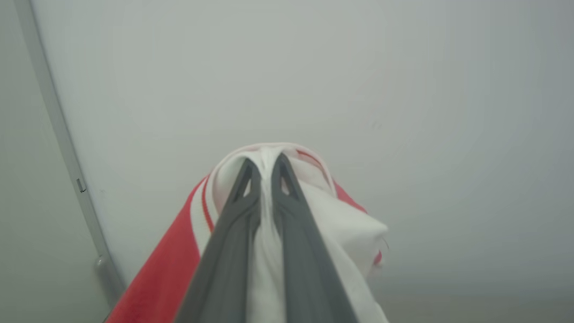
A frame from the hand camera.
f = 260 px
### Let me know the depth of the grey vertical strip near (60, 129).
Approx. 53.0 centimeters.

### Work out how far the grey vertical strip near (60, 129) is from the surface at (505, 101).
Approx. 86.7 centimeters.

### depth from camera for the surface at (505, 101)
Approx. 43.5 centimeters.

